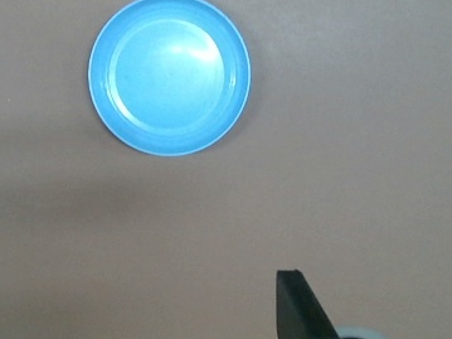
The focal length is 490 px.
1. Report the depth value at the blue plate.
approx. 0.607 m
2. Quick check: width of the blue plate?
approx. 0.197 m
